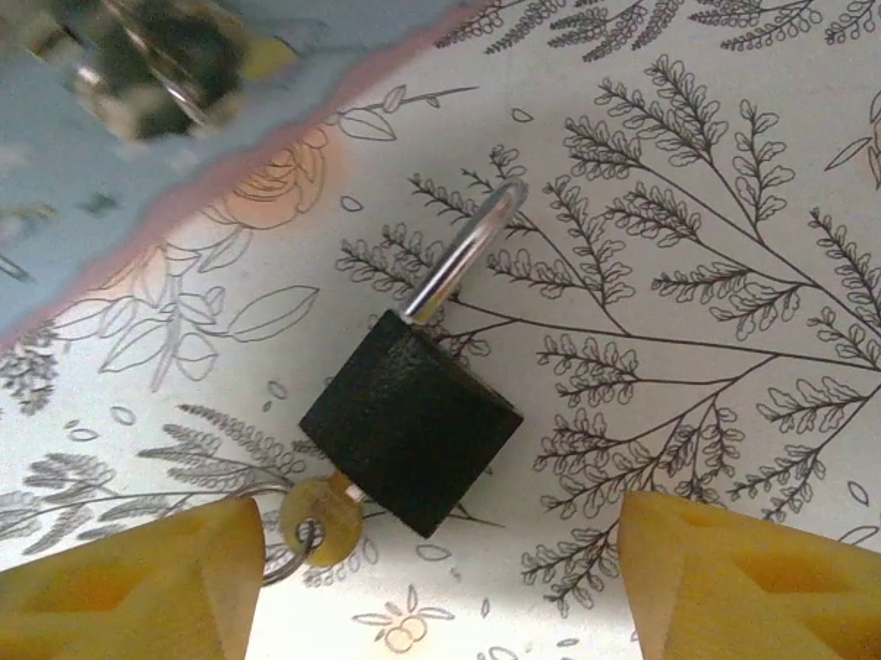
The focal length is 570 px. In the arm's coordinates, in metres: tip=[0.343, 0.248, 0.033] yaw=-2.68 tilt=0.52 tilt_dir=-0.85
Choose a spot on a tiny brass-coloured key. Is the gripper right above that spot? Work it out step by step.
Tiny brass-coloured key: pixel (322, 514)
Spot straight below the gripper: (448, 511)
Offset right in the image ≈ -0.026 m
Offset up in the image ≈ -0.003 m
Image right, in the arm's axes = (cos(yaw), sin(yaw)) = (cos(-2.68), sin(-2.68)) = (-0.895, -0.445)
Image up, in the arm's axes = (-sin(yaw), cos(yaw)) = (0.445, -0.895)
Move = offset right × image right + offset up × image up = -0.026 × (-0.895, -0.445) + (-0.003) × (0.445, -0.895) = (0.022, 0.014) m
New position = tip + move = (0.343, 0.248) + (0.022, 0.014) = (0.365, 0.262) m
Length of the move = √(0.022² + 0.014²) = 0.026 m
Lined up (within 0.02 m)? 0.026 ≥ 0.02, so no
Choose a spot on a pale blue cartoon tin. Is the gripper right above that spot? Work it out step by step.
Pale blue cartoon tin: pixel (50, 177)
Spot straight below the gripper: (448, 511)
Offset right in the image ≈ -0.085 m
Offset up in the image ≈ 0.067 m
Image right, in the arm's axes = (cos(yaw), sin(yaw)) = (cos(-2.68), sin(-2.68)) = (-0.895, -0.445)
Image up, in the arm's axes = (-sin(yaw), cos(yaw)) = (0.445, -0.895)
Move = offset right × image right + offset up × image up = -0.085 × (-0.895, -0.445) + 0.067 × (0.445, -0.895) = (0.106, -0.022) m
New position = tip + move = (0.343, 0.248) + (0.106, -0.022) = (0.449, 0.226) m
Length of the move = √(0.106² + (-0.022)²) = 0.108 m
Lined up (within 0.02 m)? 0.108 ≥ 0.02, so no
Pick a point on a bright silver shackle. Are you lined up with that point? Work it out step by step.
Bright silver shackle: pixel (460, 259)
Spot straight below the gripper: (448, 511)
Offset right in the image ≈ 0.002 m
Offset up in the image ≈ 0.046 m
Image right, in the arm's axes = (cos(yaw), sin(yaw)) = (cos(-2.68), sin(-2.68)) = (-0.895, -0.445)
Image up, in the arm's axes = (-sin(yaw), cos(yaw)) = (0.445, -0.895)
Move = offset right × image right + offset up × image up = 0.002 × (-0.895, -0.445) + 0.046 × (0.445, -0.895) = (0.019, -0.042) m
New position = tip + move = (0.343, 0.248) + (0.019, -0.042) = (0.362, 0.206) m
Length of the move = √(0.019² + (-0.042)²) = 0.046 m
Lined up (within 0.02 m)? 0.046 ≥ 0.02, so no
